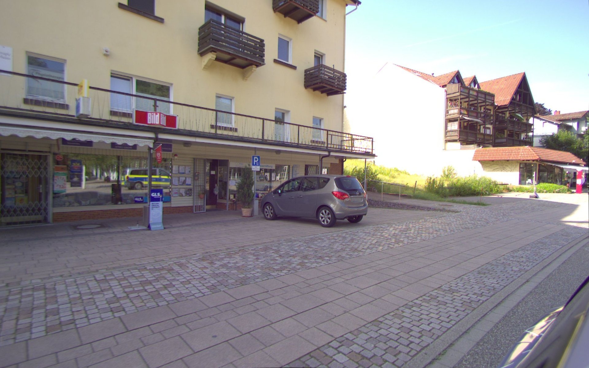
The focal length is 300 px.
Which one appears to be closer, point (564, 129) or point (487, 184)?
point (487, 184)

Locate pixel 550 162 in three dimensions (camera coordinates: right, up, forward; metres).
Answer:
(30.95, 2.06, 36.24)

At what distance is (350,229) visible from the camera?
28.2ft

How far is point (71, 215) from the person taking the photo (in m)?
9.93

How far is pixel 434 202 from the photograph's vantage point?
17.7 meters

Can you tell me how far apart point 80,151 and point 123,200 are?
92.9 inches

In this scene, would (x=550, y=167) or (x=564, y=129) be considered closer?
(x=550, y=167)

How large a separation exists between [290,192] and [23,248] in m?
6.91

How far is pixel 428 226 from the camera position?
9561 mm

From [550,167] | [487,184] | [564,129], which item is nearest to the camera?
[487,184]

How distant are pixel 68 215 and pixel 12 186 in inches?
71.1

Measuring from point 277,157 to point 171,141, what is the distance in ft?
17.7

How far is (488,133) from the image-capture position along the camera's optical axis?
42.6 m

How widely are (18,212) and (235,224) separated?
6.30 m

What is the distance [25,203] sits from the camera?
9740 mm

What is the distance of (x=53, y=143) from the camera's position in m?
9.15

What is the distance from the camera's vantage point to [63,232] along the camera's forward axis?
8.24 metres

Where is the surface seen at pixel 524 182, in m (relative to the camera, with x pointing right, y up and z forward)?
(26.47, -0.19, 34.47)

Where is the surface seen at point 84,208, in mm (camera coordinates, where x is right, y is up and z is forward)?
(-6852, -917, 10142)

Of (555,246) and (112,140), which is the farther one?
(112,140)

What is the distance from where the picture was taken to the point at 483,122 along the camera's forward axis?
4426 centimetres

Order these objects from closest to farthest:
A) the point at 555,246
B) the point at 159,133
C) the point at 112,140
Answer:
the point at 555,246
the point at 112,140
the point at 159,133

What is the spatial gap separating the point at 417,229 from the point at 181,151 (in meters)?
8.84
